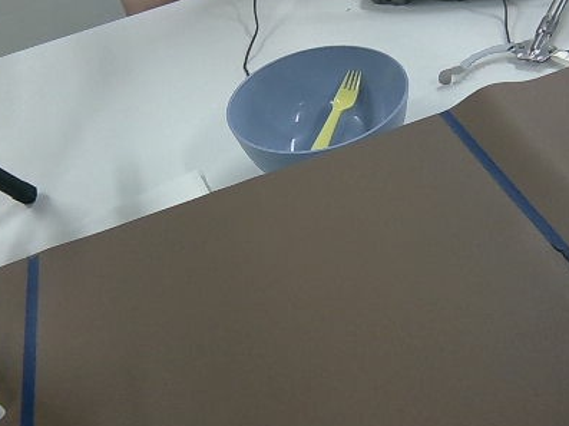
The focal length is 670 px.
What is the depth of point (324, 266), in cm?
52.0
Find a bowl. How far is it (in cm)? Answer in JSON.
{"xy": [280, 108], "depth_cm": 76.0}
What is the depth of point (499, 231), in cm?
51.1
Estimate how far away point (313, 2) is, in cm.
108.0
